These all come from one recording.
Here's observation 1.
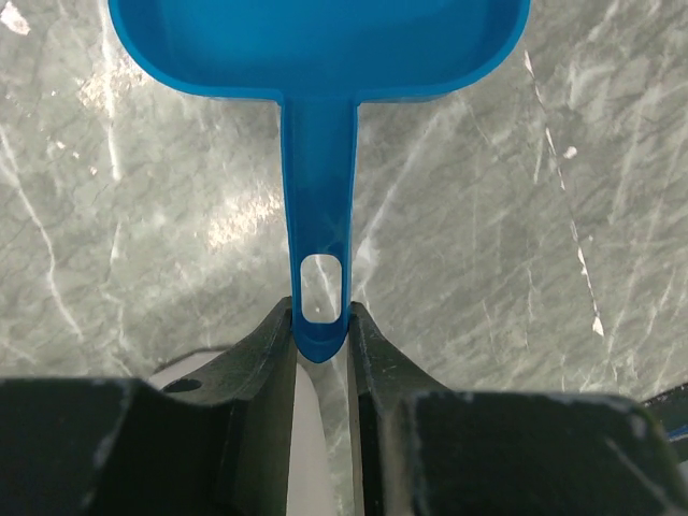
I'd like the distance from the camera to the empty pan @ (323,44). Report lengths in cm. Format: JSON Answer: {"value_cm": 12.4}
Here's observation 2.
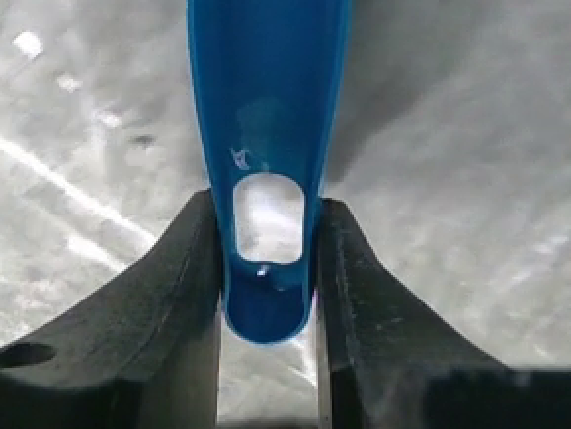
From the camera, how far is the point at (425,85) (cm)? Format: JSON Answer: {"value_cm": 13.8}
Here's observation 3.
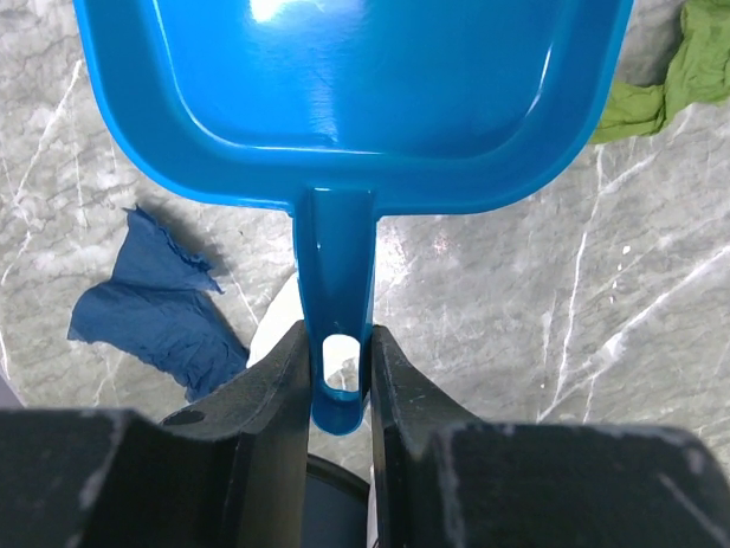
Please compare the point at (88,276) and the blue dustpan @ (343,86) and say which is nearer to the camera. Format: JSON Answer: {"value": "blue dustpan @ (343,86)"}
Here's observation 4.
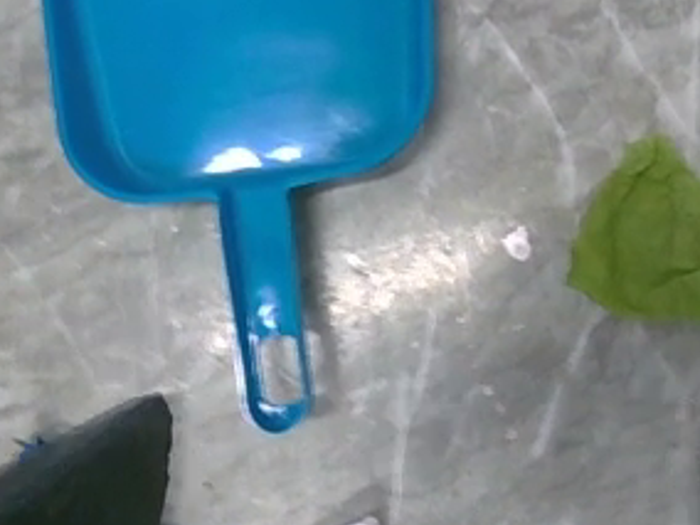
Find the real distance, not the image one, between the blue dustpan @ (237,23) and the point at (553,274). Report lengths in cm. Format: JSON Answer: {"value_cm": 12.9}
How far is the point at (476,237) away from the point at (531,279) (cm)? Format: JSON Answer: {"value_cm": 2.2}
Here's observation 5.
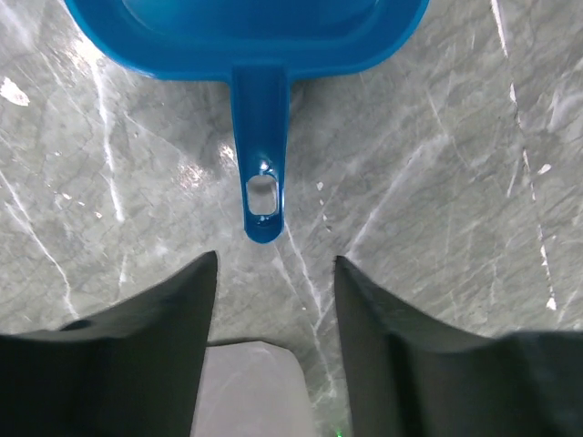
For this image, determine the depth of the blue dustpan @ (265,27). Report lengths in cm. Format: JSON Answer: {"value_cm": 13.5}
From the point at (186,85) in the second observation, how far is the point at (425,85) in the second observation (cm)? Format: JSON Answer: {"value_cm": 4.3}
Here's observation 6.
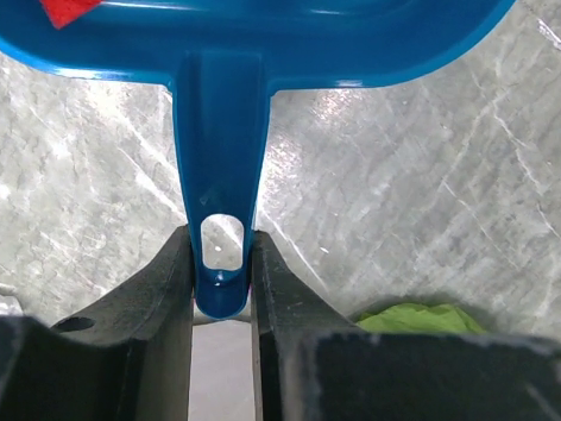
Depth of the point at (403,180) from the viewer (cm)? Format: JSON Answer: {"value_cm": 20.4}
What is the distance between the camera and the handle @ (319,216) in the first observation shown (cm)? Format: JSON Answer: {"value_cm": 11.2}
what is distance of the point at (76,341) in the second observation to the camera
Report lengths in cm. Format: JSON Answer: {"value_cm": 8.3}
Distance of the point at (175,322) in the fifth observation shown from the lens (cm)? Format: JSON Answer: {"value_cm": 9.5}
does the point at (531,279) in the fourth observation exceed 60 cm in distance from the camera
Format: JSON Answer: {"value": false}
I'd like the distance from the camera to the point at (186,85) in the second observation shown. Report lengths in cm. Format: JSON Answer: {"value_cm": 14.0}
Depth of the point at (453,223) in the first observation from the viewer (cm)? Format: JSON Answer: {"value_cm": 23.5}
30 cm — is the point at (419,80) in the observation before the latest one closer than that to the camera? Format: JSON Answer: {"value": true}
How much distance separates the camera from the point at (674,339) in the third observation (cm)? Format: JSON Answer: {"value_cm": 26.4}
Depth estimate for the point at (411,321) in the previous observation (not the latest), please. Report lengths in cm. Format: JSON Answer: {"value_cm": 8.1}
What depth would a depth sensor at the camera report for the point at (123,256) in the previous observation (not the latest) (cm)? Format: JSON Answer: {"value_cm": 19.3}
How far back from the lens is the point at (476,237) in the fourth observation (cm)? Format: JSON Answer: {"value_cm": 31.0}
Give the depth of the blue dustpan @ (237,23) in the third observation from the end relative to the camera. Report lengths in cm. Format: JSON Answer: {"value_cm": 32.1}
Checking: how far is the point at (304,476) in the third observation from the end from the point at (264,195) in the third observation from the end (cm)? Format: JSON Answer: {"value_cm": 9.3}
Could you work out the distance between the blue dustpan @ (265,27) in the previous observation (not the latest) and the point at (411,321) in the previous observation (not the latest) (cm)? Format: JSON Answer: {"value_cm": 11.7}
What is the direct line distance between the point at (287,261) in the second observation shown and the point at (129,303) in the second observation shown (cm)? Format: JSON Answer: {"value_cm": 2.4}
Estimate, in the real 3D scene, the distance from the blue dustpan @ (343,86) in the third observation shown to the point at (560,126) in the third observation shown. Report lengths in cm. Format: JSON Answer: {"value_cm": 5.1}
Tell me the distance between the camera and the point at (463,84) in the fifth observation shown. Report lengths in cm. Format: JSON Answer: {"value_cm": 16.1}
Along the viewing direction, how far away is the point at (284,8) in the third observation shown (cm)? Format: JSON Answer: {"value_cm": 10.6}
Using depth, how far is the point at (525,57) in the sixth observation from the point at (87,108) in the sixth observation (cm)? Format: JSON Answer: {"value_cm": 17.2}
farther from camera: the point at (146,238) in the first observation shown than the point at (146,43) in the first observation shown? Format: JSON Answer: {"value": true}
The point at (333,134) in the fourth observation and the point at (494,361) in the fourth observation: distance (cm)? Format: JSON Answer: {"value_cm": 8.9}
